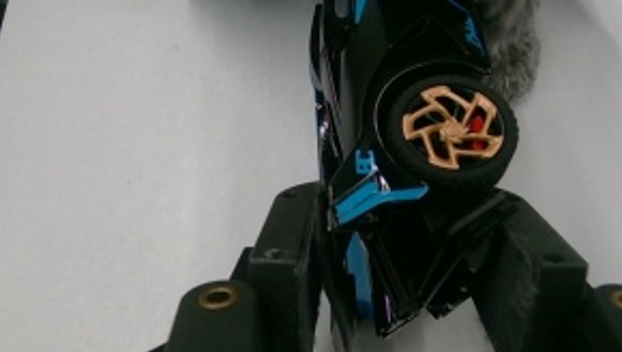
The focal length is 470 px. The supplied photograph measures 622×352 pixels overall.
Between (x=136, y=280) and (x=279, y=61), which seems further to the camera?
(x=279, y=61)

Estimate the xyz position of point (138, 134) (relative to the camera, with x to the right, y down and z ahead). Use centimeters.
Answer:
(-5.8, -1.4, 16.3)

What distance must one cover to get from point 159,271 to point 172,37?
0.094m

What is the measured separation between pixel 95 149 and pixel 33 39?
0.204 ft

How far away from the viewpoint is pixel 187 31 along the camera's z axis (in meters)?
0.185

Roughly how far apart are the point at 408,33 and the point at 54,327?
0.120 metres

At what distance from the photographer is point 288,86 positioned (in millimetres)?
168

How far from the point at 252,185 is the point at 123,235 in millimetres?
41

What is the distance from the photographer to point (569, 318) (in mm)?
64

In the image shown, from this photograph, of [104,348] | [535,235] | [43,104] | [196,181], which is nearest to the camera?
[535,235]

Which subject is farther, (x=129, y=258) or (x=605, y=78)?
(x=605, y=78)

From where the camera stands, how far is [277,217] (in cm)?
8.2

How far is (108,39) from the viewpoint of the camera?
0.186 metres

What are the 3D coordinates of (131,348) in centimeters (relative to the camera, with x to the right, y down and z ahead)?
(-4.7, 4.6, 12.7)

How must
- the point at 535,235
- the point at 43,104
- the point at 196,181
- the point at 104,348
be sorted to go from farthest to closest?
the point at 43,104 → the point at 196,181 → the point at 104,348 → the point at 535,235

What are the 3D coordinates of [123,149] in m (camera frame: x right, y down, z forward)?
(-0.062, -0.009, 0.160)

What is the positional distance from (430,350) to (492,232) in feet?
0.198

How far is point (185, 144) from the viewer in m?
0.159

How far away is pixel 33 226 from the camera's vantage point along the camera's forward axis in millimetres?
148

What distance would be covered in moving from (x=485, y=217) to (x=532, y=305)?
0.048ft

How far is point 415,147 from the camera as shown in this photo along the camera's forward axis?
69 mm

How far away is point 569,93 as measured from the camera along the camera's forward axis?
158 mm

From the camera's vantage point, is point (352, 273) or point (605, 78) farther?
point (605, 78)
